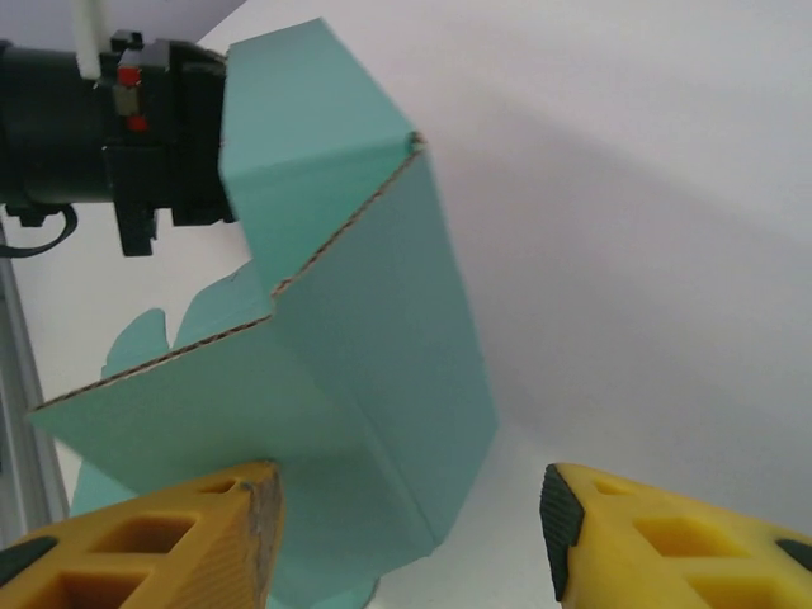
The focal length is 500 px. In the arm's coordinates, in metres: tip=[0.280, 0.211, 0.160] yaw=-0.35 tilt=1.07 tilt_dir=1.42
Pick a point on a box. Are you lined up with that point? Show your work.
Box: at (344, 382)
Spot straight below the gripper: (531, 564)
Offset right in the picture ≈ -0.006 m
Offset up in the picture ≈ 0.016 m
Picture right, in the arm's axes = (cos(yaw), sin(yaw)) = (cos(-0.35), sin(-0.35)) = (0.939, -0.343)
Picture up, in the arm's axes = (-sin(yaw), cos(yaw)) = (0.343, 0.939)
Move = offset right × picture right + offset up × picture up = -0.006 × (0.939, -0.343) + 0.016 × (0.343, 0.939) = (0.000, 0.017) m
Target = tip + move = (0.280, 0.211) + (0.000, 0.017) = (0.280, 0.228) m
Distance to move = √(0.000² + 0.017²) = 0.017 m
Lined up (within 0.02 m)? 0.017 < 0.02, so yes
